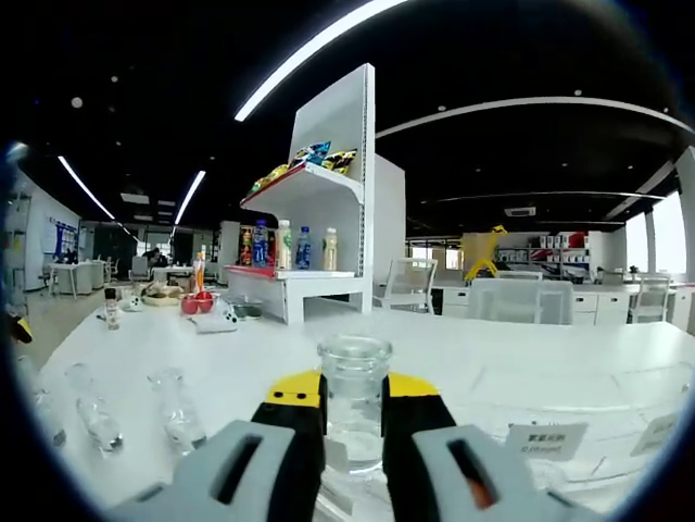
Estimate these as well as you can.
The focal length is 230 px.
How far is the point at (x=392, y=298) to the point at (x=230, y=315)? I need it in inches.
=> 52.5 inches
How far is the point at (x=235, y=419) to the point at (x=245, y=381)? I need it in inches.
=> 4.2 inches
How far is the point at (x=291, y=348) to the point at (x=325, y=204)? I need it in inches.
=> 28.5 inches
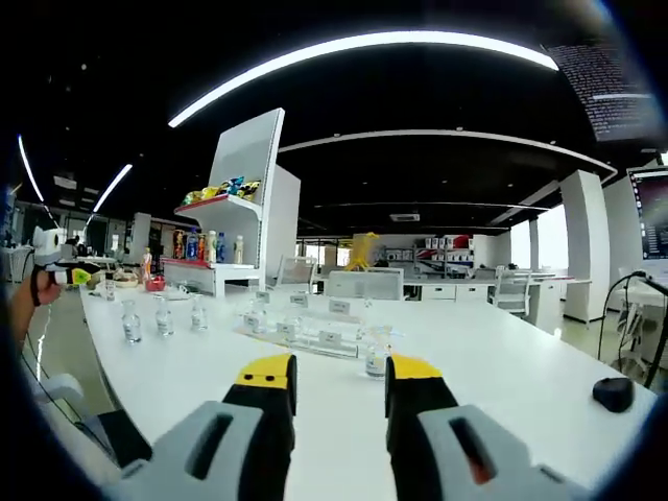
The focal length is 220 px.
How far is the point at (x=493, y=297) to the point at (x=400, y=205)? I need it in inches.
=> 142.1 inches
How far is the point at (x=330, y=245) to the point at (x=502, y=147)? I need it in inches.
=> 177.3 inches
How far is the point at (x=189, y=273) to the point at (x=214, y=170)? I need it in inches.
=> 38.7 inches
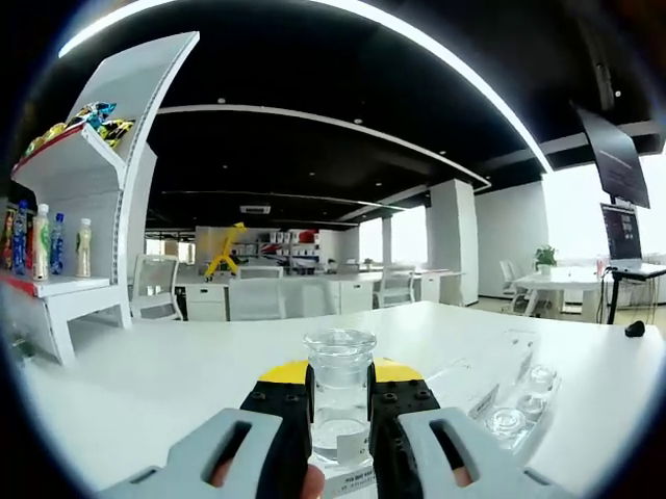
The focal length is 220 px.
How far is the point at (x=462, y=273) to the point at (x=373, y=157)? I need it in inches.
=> 100.2 inches
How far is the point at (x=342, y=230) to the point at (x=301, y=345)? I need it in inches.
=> 204.2 inches
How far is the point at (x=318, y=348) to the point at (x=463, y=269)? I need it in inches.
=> 170.2 inches
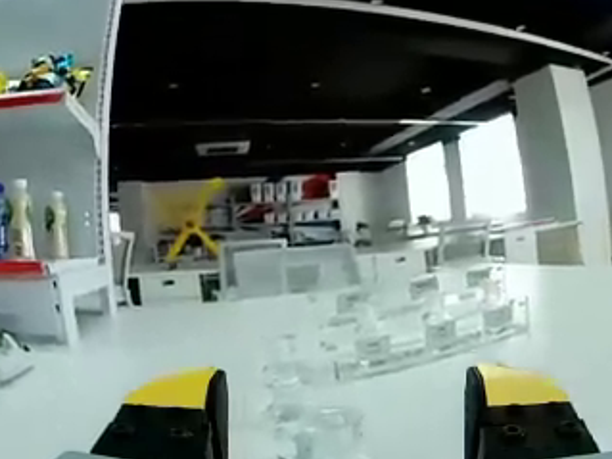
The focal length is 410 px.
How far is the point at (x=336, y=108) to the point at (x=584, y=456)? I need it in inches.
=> 215.8 inches
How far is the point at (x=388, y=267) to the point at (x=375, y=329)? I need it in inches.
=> 89.9 inches
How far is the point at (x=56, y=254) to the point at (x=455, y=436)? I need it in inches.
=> 39.4 inches
